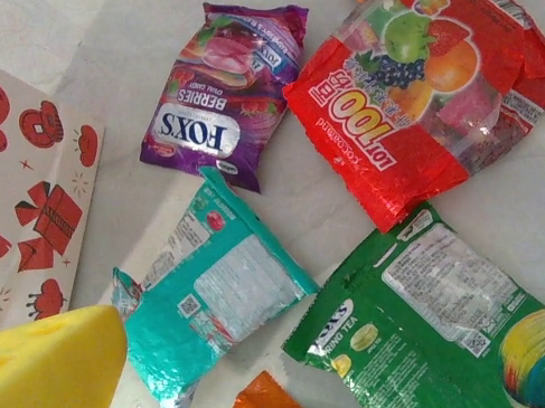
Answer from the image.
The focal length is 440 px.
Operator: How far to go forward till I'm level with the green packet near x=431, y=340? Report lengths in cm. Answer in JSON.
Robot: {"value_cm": 11.4}
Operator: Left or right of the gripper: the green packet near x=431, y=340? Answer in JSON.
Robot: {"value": "right"}
